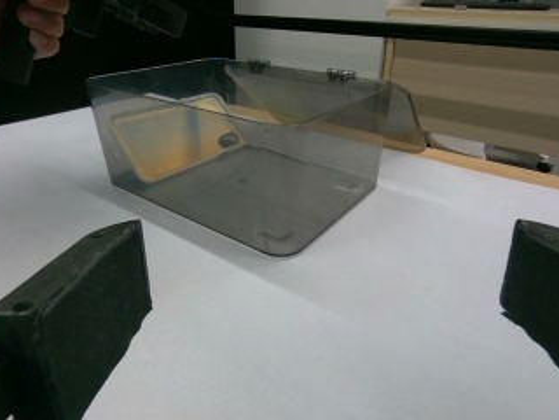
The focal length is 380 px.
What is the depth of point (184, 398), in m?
0.178
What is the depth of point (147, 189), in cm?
33.2
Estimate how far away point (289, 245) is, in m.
0.269
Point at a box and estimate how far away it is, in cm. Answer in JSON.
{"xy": [254, 149], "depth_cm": 23.8}
